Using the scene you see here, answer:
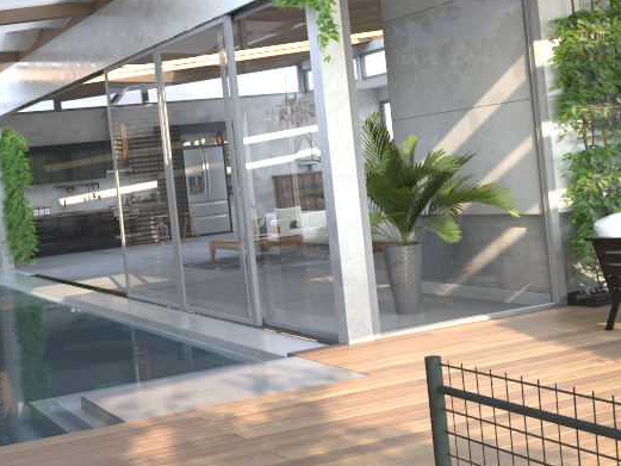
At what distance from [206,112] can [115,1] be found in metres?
2.72

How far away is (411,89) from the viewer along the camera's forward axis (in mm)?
8118

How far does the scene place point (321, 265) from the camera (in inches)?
325

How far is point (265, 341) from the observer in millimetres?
8471

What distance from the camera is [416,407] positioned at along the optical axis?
18.9 ft

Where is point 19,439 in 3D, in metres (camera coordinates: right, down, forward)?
(-1.70, 1.21, 6.12)

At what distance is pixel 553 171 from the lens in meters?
8.70

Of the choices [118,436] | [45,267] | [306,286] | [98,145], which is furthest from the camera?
[98,145]

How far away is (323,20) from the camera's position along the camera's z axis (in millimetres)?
7260

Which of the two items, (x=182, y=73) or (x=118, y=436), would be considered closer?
(x=118, y=436)

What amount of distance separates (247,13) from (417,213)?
2.29m

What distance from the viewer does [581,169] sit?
8.59 m

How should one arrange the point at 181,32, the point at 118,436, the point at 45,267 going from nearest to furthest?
the point at 118,436
the point at 181,32
the point at 45,267

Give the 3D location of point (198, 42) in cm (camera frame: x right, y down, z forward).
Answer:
(-104, -177, 968)

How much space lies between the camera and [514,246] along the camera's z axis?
28.1 ft

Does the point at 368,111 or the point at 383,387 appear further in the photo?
the point at 368,111

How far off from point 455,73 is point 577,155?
48.1 inches

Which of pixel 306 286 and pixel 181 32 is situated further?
pixel 181 32

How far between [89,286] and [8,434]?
8.03 metres

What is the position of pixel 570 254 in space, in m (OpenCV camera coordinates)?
(2.08, 0.17, 8.79)

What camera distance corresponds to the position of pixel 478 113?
8.41m

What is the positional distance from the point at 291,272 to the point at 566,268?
88.2 inches

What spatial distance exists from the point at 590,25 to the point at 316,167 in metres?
2.53
